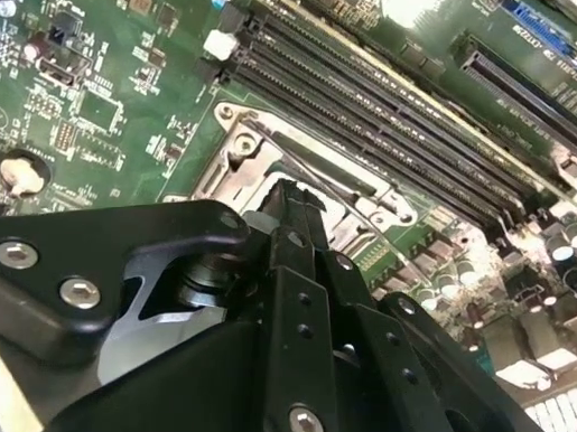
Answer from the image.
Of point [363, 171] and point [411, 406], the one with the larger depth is point [363, 171].
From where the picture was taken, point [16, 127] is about 0.188 m away.
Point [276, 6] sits 0.150 m from the camera.
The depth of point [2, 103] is 0.181 m.
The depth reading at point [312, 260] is 0.114 m.
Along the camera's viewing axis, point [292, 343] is 0.077 m out.
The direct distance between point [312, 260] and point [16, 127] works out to 0.154 m.
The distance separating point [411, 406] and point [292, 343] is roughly 0.022 m.
